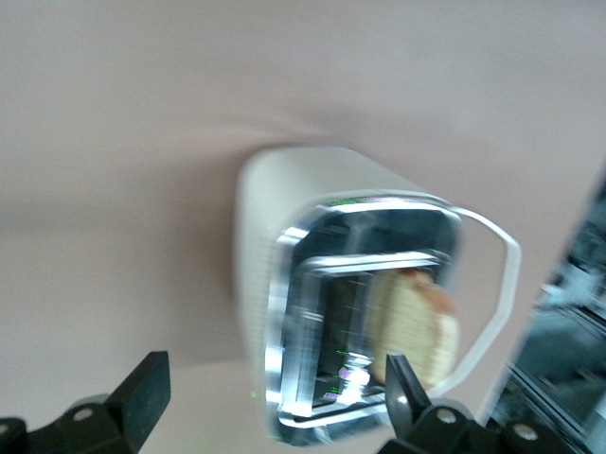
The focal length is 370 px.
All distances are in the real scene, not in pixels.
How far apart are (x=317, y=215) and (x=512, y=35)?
1.221 ft

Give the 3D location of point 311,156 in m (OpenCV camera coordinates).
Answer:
(0.005, -0.069, 0.353)

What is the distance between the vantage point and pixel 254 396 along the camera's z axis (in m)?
0.55

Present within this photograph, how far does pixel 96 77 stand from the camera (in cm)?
32.1

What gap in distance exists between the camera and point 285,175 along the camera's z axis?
31.0 centimetres

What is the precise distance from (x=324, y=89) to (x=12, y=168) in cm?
30.7

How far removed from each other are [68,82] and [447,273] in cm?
36.3

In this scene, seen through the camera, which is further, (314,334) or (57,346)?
(57,346)

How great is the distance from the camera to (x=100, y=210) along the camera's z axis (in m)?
0.37

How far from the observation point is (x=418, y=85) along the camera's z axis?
1.372 ft

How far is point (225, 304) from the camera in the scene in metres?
0.46

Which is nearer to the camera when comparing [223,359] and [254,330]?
[254,330]

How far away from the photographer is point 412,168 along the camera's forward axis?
0.46 meters

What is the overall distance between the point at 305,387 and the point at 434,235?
0.542 ft

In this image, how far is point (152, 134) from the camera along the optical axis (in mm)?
355

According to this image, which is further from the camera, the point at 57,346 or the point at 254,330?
the point at 57,346

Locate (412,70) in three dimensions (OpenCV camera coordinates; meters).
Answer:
(0.120, -0.178, 0.408)

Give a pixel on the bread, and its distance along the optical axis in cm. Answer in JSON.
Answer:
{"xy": [418, 326], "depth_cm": 27.6}
